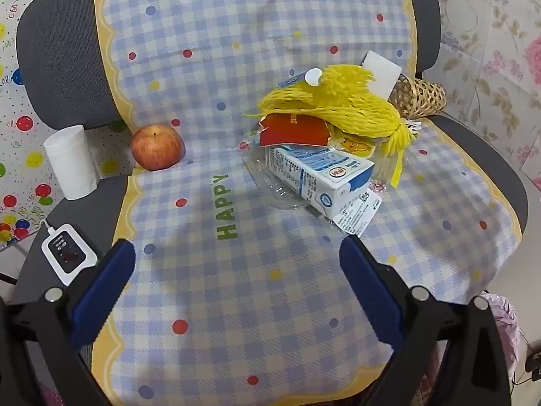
As far as I can tell, the white cup is 33.7 centimeters from the camera.
Between the apple and the blue-and-white milk carton, the one more in the foreground is the blue-and-white milk carton.
From where the picture was taken, the red card is about 27.3 centimeters away.
The apple is roughly 8.4 centimeters across.
The range from the camera to the white charger is 25.6 centimeters.
